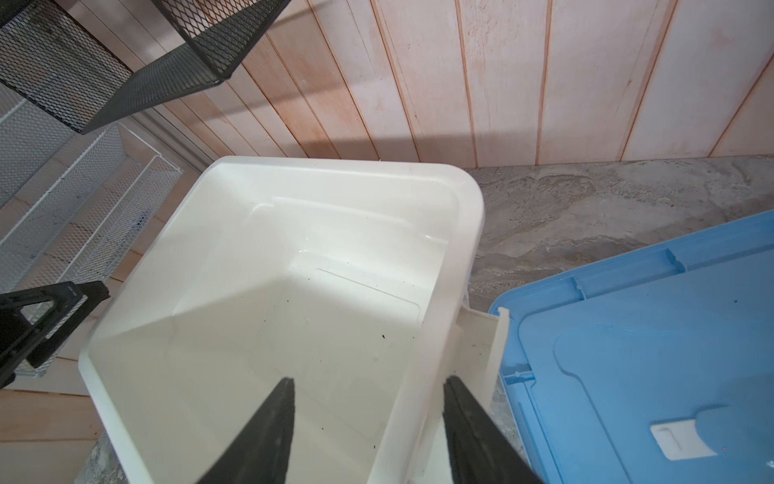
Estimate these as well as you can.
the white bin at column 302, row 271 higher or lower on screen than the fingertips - Higher.
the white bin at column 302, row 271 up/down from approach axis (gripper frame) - Down 0.14 m.
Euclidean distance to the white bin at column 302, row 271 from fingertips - 0.33 m.
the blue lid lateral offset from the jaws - Right 0.22 m.
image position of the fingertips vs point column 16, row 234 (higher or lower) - Lower.
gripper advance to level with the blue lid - 0.09 m.
